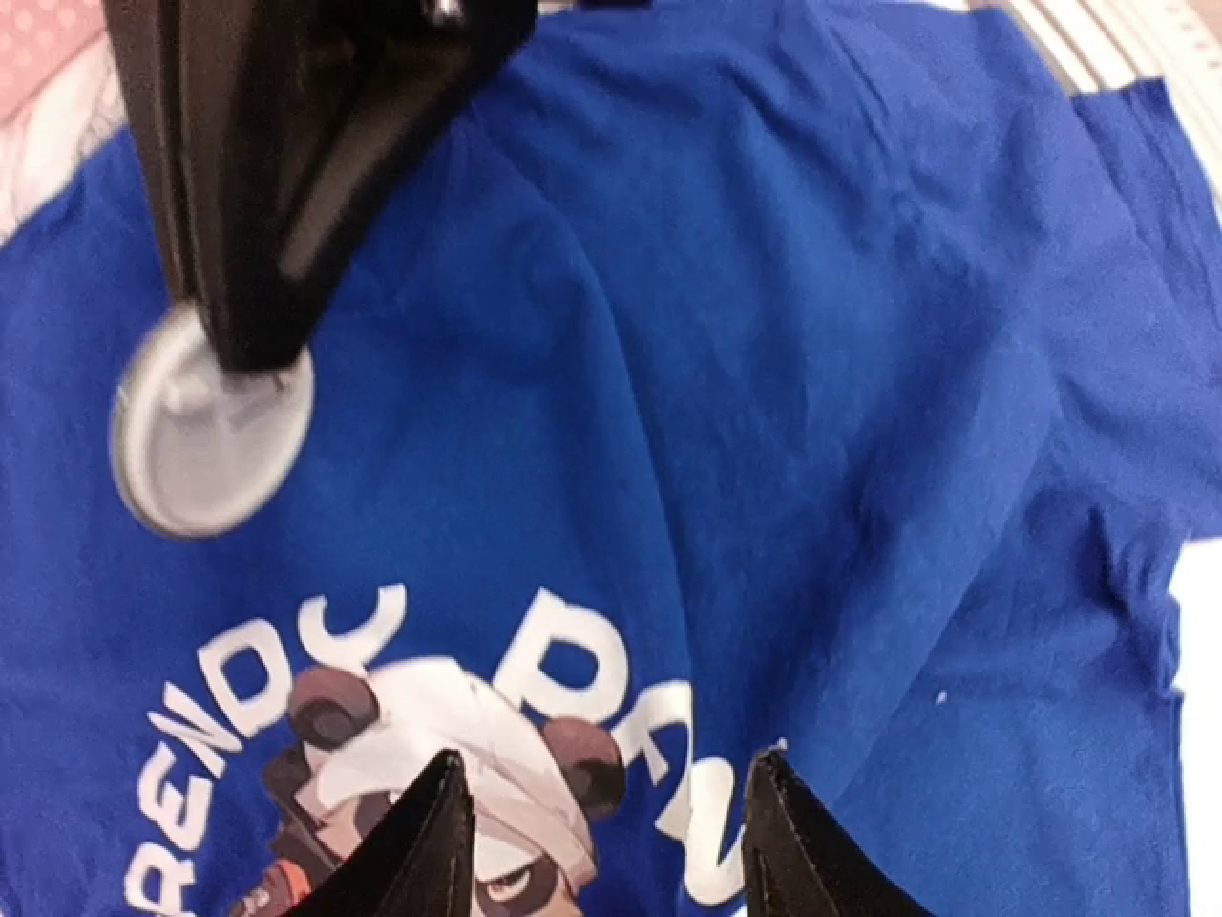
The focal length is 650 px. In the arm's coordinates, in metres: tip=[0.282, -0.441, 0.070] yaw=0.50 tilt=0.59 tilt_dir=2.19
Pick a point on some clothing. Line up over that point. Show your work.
Clothing: pixel (770, 402)
Where the gripper would land: (625, 712)
Gap right in the image ≈ 0.035 m
Gap up in the image ≈ 0.072 m
Image right, in the arm's axes = (cos(yaw), sin(yaw)) = (cos(0.50), sin(0.50)) = (0.878, 0.479)
Image up, in the arm's axes = (-sin(yaw), cos(yaw)) = (-0.479, 0.878)
Move = gap right * image right + gap up * image up = 0.035 * (0.878, 0.479) + 0.072 * (-0.479, 0.878) = (-0.004, 0.080) m
New position = tip + move = (0.282, -0.441) + (-0.004, 0.080) = (0.278, -0.361) m
Distance to move = sqrt((-0.004)^2 + 0.080^2) = 0.080 m
Lined up before the move (within 0.02 m)? 0.080 >= 0.02, so no
